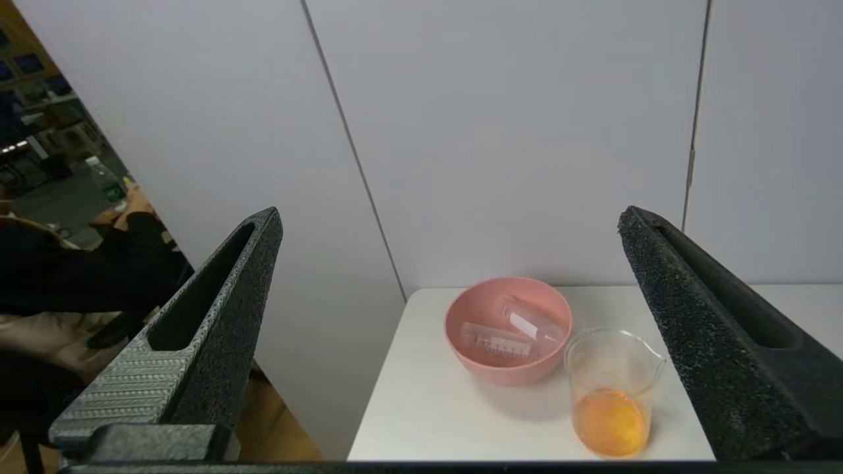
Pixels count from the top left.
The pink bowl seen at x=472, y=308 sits 56.3cm from the camera.
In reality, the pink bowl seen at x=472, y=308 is 15.0cm wide.
